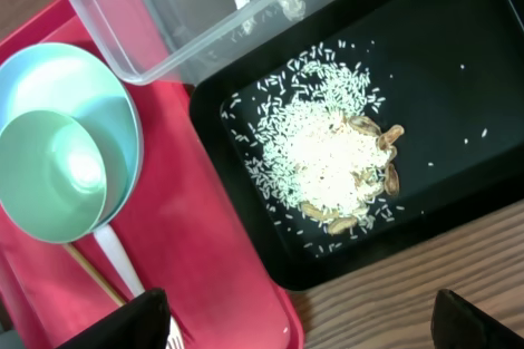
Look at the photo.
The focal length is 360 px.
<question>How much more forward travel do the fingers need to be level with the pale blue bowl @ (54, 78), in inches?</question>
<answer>Around 11.2 in to go.</answer>
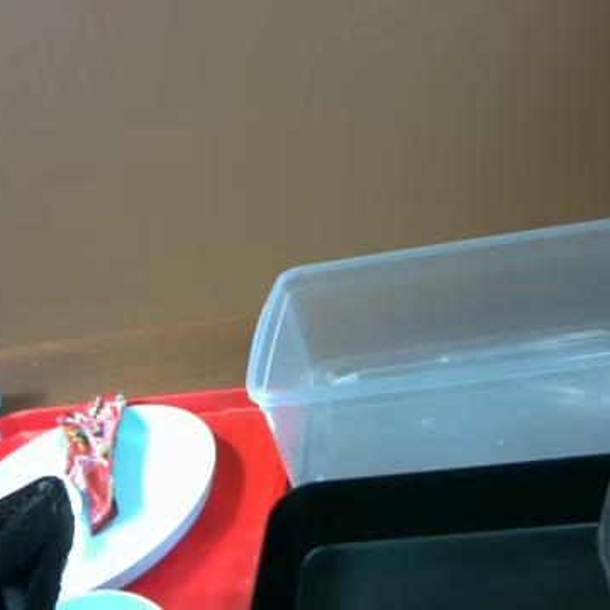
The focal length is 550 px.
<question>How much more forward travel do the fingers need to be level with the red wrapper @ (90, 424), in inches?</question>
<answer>Around 10.9 in to go.</answer>
